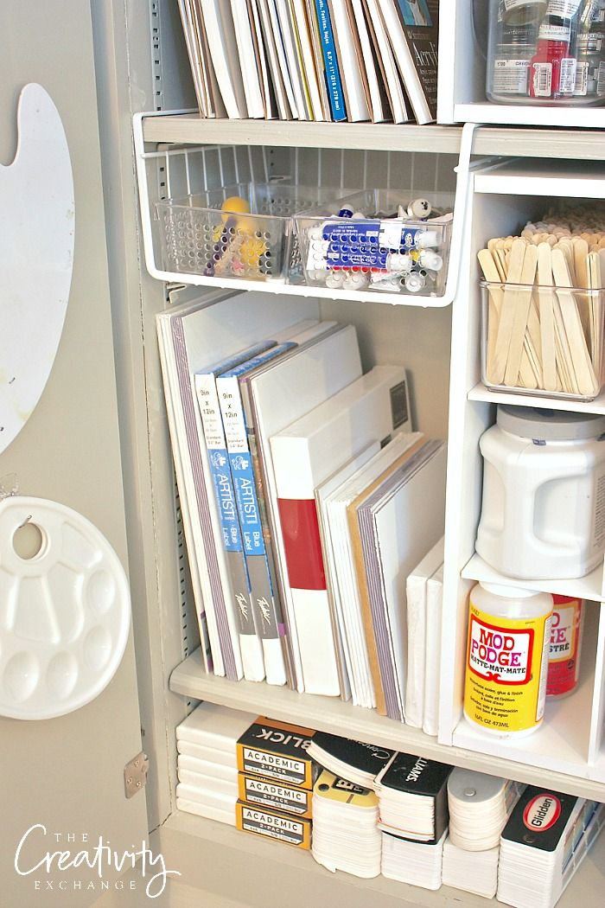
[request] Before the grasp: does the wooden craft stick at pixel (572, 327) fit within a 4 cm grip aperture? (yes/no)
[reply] Yes
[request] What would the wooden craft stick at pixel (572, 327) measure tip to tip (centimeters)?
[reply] I make the wooden craft stick at pixel (572, 327) about 15 cm.
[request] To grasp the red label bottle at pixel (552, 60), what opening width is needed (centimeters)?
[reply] Around 4 cm, I'd say.
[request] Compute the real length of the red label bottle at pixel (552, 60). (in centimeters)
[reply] 8 cm, roughly.
